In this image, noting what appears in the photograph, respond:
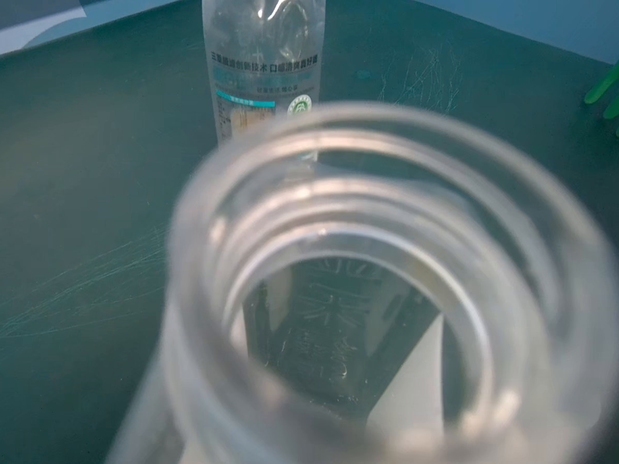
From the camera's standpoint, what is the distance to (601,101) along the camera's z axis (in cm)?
37.2

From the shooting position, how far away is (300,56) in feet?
0.525

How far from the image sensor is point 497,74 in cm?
39.2

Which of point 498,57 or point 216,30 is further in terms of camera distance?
point 498,57

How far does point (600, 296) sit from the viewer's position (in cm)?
22.6

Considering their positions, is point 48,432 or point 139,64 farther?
point 139,64

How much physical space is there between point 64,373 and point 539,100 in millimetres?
445

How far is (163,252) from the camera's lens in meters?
0.218

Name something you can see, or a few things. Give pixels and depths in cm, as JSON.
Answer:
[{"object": "round bottle", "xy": [262, 36], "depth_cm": 15.6}]

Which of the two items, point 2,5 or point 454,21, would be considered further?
point 454,21

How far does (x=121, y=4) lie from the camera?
0.443 metres

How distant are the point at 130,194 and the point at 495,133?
309 mm

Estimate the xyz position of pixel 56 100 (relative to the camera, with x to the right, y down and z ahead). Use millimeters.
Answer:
(-229, -111, 310)

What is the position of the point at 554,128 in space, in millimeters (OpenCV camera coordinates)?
(223, -88, 339)

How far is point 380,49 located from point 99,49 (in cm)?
30.5

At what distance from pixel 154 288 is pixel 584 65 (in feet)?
1.634

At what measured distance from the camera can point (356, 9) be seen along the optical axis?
0.479 m

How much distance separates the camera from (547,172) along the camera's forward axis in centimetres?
29.8
